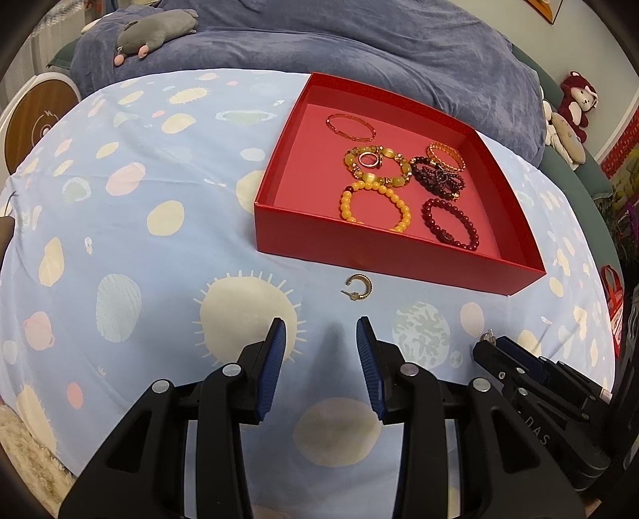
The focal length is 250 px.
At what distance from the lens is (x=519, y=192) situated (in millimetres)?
310

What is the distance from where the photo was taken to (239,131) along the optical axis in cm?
22.9

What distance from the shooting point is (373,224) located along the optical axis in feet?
0.637

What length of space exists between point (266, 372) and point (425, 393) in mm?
56

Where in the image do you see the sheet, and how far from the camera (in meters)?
(159, 239), 0.153 meters

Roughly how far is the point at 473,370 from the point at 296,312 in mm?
143

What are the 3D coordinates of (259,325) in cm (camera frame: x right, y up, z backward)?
(-3.6, -4.0, -14.1)

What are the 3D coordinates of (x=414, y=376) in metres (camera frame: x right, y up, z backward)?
(0.033, -0.040, -0.073)

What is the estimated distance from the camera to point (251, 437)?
107 millimetres

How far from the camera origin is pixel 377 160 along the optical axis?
0.756 ft

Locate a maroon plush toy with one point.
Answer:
(576, 100)

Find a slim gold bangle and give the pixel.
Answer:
(350, 127)

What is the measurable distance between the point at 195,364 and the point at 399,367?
111 millimetres

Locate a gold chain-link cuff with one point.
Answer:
(447, 156)

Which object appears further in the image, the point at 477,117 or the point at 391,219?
the point at 477,117

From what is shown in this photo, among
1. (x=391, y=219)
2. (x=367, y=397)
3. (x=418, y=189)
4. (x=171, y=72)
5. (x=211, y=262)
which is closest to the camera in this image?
(x=367, y=397)

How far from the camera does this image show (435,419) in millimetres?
53

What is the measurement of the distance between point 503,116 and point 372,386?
1231 millimetres

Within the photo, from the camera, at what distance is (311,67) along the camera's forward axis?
0.623 m

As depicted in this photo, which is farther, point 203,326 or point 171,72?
point 171,72

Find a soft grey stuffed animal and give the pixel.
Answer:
(158, 29)

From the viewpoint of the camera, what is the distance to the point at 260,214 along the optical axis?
0.127m

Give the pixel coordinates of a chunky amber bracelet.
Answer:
(378,165)
